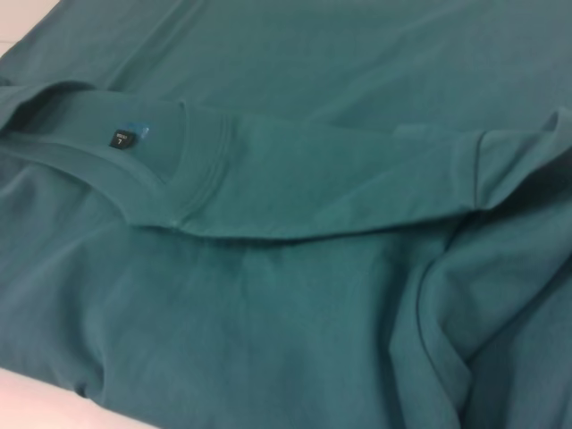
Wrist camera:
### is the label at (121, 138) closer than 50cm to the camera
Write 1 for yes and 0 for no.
1

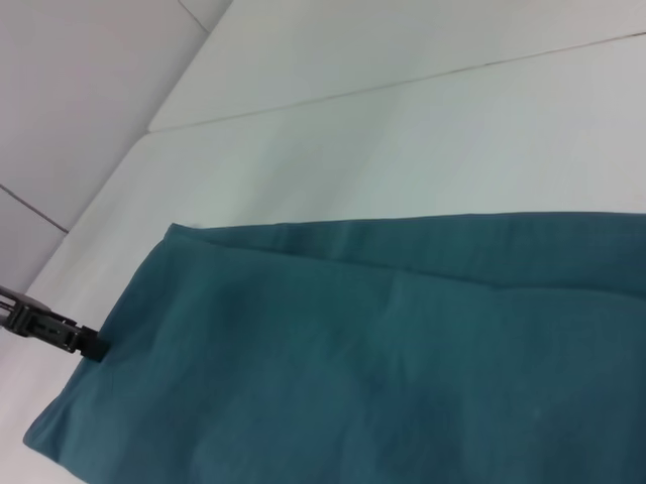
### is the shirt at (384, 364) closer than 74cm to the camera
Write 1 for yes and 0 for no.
1

